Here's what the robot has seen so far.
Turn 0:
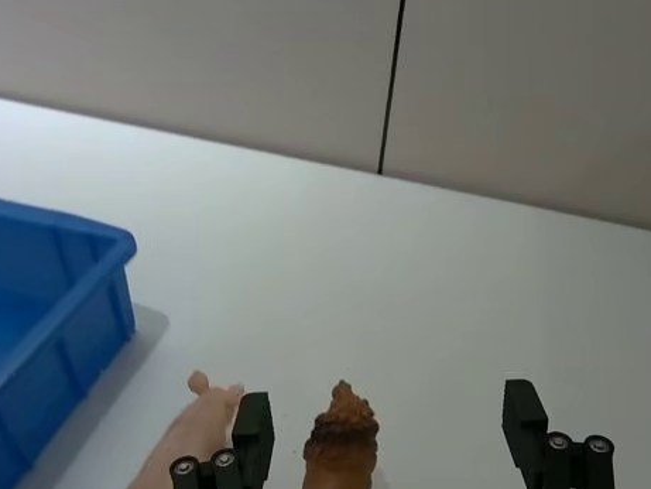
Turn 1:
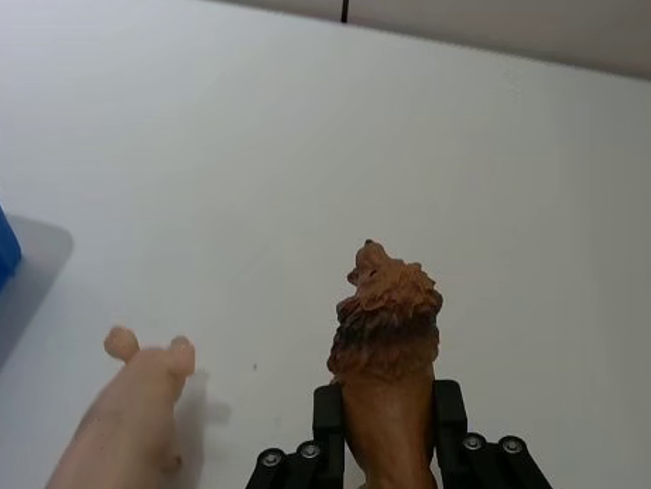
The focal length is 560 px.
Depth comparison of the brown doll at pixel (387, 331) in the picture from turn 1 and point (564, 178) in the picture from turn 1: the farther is point (564, 178) in the picture from turn 1.
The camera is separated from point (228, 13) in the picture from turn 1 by 41.6 cm.
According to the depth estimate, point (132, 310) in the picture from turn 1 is 24.8 cm from the camera.
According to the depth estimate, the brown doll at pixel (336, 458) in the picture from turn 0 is 24.2 cm from the camera.
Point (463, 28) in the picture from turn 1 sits 42.0 cm from the camera.
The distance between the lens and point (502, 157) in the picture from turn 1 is 33.6 cm.
